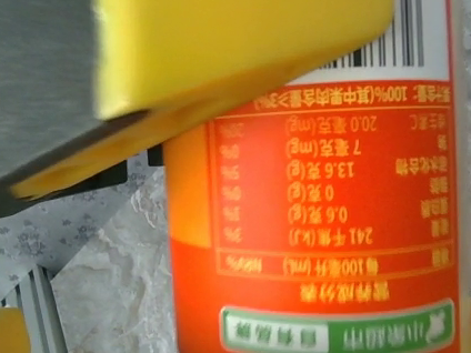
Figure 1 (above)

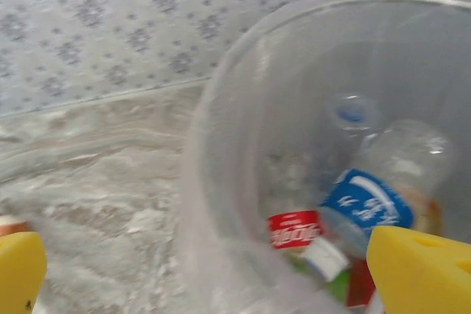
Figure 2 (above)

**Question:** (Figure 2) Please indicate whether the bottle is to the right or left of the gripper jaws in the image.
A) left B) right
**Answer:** B

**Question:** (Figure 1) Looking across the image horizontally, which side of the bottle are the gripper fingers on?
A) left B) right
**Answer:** A

